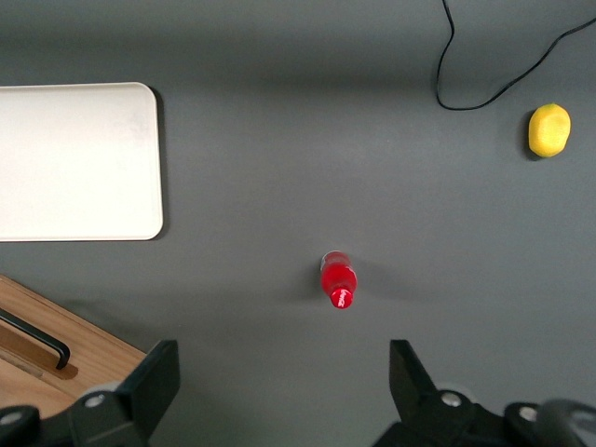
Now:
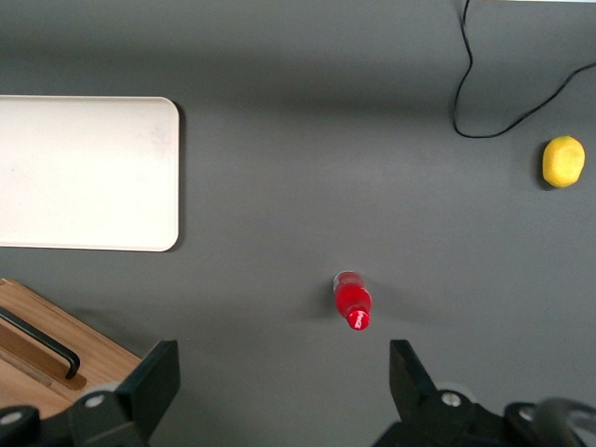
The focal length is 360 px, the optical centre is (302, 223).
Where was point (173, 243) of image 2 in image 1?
[158, 231]
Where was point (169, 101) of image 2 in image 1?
[146, 86]
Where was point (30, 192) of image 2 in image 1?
[10, 185]
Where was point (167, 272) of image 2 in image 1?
[154, 260]
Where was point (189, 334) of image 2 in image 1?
[180, 321]
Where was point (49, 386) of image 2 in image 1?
[40, 376]
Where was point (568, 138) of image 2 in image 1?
[553, 106]
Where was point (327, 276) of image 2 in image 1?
[314, 257]
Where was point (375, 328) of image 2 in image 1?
[362, 306]
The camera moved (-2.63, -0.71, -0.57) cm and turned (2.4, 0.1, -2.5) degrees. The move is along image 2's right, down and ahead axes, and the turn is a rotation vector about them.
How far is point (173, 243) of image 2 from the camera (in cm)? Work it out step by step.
Match in image 1: (158, 231)
Lens distortion: small
Corrected for the turn = (158, 231) rotated by (-2.4, -0.1, 2.5) degrees = (157, 240)
Disparity in x = 157 − 173 = -16 px
Pixels from centre = 157 − 302 = -145 px
Depth = (focal length × move right − pixels from centre × move ahead) / disparity = (360 × (-2.63) − (-145) × (-0.57)) / (-16) = (-946.8 − 82.65) / (-16) = -1029.45 / (-16) = 64.3 cm
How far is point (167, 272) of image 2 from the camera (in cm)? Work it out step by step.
Match in image 1: (154, 260)
Lens distortion: small
Corrected for the turn = (154, 260) rotated by (-2.4, -0.1, 2.5) degrees = (151, 269)
Disparity in x = 151 − 167 = -16 px
Pixels from centre = 151 − 302 = -151 px
Depth = (focal length × move right − pixels from centre × move ahead) / disparity = (360 × (-2.63) − (-151) × (-0.57)) / (-16) = (-946.8 − 86.07) / (-16) = -1032.87 / (-16) = 64.6 cm
